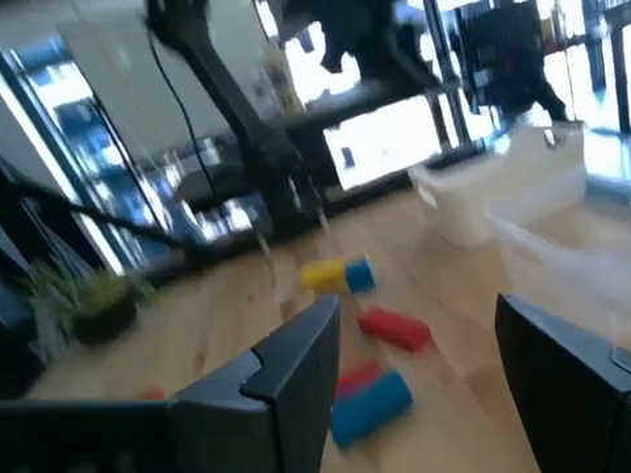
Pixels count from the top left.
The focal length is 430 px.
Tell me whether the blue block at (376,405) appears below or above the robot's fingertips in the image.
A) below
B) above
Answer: A
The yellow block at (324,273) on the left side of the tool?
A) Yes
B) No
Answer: A
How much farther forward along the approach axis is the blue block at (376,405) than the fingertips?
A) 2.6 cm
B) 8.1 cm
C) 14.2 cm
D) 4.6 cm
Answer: C
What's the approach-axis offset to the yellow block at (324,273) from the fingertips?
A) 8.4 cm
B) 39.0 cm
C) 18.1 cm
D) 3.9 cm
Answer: B
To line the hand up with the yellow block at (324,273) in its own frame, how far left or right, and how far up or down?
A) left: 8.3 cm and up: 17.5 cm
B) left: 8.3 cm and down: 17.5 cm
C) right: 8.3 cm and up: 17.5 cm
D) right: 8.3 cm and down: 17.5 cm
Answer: B
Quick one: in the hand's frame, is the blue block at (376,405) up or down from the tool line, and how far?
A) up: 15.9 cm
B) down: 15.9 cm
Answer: B
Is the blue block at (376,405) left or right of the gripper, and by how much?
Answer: left: 1.4 cm
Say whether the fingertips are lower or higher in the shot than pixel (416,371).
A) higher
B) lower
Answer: A
